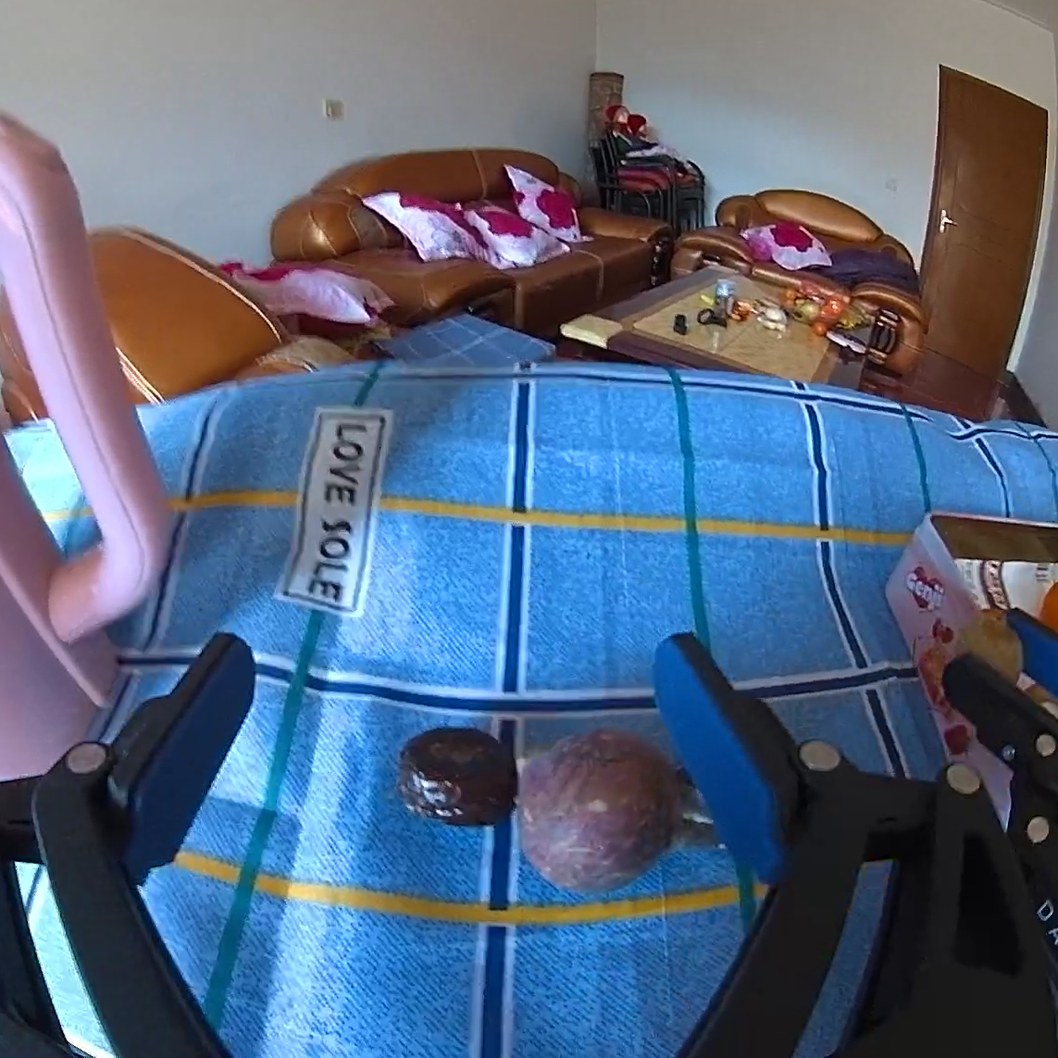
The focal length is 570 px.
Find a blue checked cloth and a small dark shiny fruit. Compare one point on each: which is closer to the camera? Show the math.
Blue checked cloth: pixel (460, 341), depth ≈ 133.4 cm
Small dark shiny fruit: pixel (455, 776), depth ≈ 14.7 cm
Compare the depths: 14.7 < 133.4
Closer: small dark shiny fruit
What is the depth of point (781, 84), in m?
2.693
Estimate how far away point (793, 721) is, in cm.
17.6
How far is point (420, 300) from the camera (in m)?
1.730
